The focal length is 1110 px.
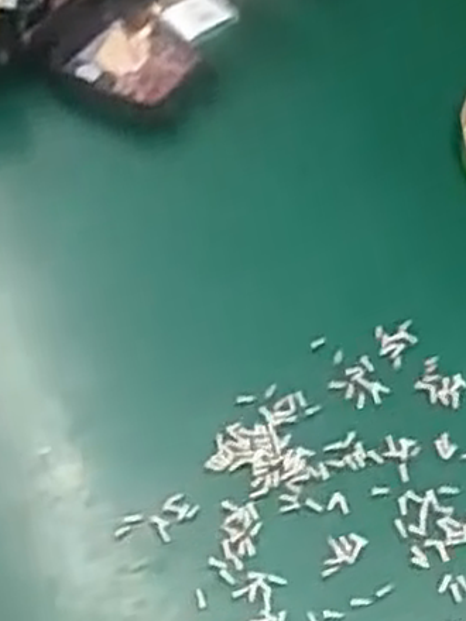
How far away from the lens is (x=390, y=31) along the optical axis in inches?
13.79

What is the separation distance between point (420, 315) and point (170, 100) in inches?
4.06

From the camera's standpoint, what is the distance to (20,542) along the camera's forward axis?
25.7 centimetres

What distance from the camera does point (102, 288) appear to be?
307mm

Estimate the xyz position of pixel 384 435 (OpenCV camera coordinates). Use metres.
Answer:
(0.038, 0.031, 0.272)

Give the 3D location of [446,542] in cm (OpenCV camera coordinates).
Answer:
(5.0, 5.5, 25.6)

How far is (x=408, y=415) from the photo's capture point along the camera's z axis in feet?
0.91

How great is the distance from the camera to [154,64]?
34.3 cm

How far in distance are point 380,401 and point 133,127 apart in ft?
0.38

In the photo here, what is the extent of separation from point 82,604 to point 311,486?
6.1 cm

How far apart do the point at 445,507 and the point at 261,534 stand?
4.5 cm

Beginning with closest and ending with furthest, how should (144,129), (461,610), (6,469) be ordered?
1. (461,610)
2. (6,469)
3. (144,129)

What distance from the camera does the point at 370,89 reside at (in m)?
0.34

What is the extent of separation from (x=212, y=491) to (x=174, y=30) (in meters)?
0.15

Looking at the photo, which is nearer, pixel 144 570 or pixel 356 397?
pixel 144 570

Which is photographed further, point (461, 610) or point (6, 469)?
point (6, 469)

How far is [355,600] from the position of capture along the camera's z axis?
0.809ft

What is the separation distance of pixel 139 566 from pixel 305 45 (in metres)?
0.17

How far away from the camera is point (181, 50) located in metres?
0.34

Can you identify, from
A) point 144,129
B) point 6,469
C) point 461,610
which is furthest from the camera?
point 144,129

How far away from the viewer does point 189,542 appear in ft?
0.84

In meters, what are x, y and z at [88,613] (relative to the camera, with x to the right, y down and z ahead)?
(-0.033, 0.069, 0.247)

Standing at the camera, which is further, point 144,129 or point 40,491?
point 144,129
